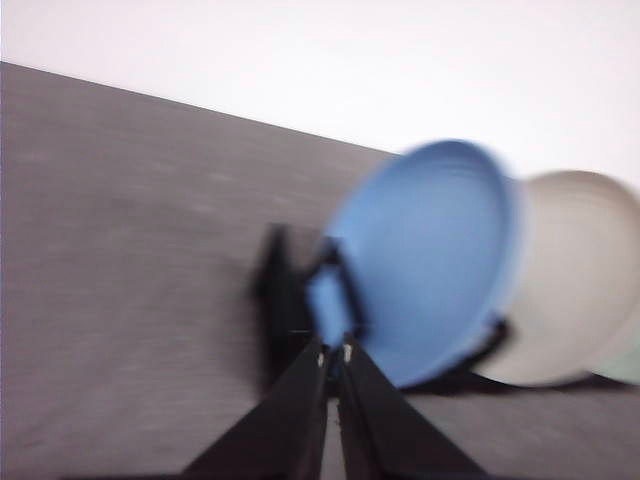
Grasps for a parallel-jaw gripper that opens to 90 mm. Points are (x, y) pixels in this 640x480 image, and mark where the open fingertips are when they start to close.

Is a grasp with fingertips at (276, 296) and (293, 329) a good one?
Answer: No

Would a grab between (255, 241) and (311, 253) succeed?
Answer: No

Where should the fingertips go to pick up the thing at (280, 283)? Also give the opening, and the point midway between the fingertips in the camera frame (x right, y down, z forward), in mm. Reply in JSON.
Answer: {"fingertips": [[253, 299], [308, 294]], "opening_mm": 47, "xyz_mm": [-40, 45, 356]}

